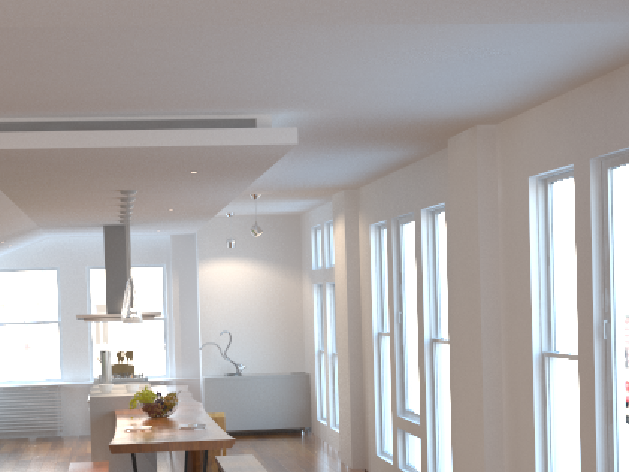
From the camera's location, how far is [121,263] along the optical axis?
562 inches

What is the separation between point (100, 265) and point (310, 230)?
112 inches

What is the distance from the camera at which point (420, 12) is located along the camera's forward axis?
447cm

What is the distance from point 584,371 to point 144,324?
35.8 feet

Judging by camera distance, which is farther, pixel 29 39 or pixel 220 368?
pixel 220 368

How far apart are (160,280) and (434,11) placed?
1296 centimetres

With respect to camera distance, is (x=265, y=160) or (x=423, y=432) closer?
(x=265, y=160)

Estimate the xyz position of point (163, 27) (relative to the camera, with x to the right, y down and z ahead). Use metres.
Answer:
(-0.56, -0.76, 4.95)

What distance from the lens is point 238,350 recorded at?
1654 cm

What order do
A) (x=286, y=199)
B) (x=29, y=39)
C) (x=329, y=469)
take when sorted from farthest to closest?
(x=286, y=199), (x=329, y=469), (x=29, y=39)

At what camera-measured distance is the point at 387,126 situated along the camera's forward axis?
26.5ft

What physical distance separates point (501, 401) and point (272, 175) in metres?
3.65

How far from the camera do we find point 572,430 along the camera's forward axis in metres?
7.12

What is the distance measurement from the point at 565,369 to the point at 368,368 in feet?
17.5

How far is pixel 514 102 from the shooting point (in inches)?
285

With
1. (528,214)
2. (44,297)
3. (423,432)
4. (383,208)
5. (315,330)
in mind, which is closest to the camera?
(528,214)

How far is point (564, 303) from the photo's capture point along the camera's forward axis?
290 inches

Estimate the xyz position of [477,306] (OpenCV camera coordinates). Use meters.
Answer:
(1.01, 0.44, 8.22)

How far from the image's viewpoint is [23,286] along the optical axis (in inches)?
663

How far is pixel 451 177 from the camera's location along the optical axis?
8782 mm

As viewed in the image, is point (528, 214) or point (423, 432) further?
point (423, 432)

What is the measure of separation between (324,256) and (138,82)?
8815 mm

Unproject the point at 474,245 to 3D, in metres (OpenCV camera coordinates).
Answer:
(0.99, 0.06, 8.27)
